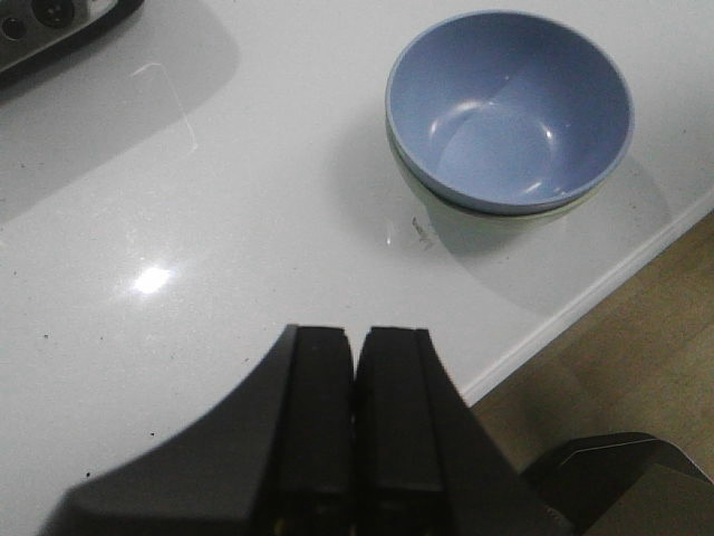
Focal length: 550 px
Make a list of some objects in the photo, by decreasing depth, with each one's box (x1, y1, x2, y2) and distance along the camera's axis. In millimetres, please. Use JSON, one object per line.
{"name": "black and silver device", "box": [0, 0, 143, 80], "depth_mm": 392}
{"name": "blue bowl", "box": [386, 12, 633, 214], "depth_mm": 363}

